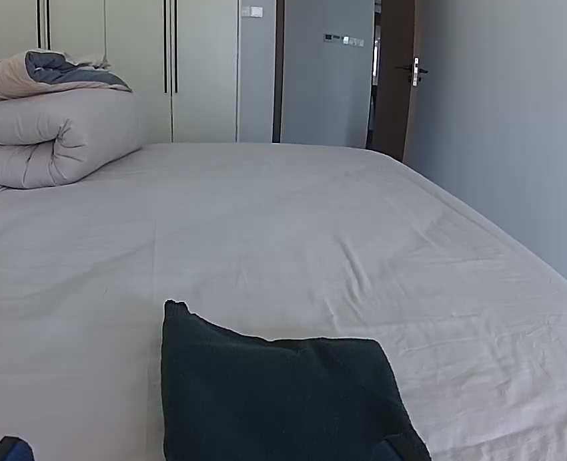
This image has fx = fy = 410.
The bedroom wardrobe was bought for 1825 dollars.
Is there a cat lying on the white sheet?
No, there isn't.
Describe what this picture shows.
A bedroom with a dark green piece of fabric on a white-sheeted bed, rolled bedding to the left, pale wardrobes behind and an open brown door.
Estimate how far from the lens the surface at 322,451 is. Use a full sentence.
Measured from the camera, the surface at 322,451 is 30.2 cm away.
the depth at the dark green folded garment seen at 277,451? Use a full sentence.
The dark green folded garment seen at 277,451 sits 29.8 cm from the camera.
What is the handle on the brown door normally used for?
It is used for opening and closing the door.
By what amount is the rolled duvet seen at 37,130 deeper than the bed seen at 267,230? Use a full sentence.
The distance from the camera to the rolled duvet seen at 37,130 exceeds that to the bed seen at 267,230 by 23.8 cm.
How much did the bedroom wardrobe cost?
1825 dollars
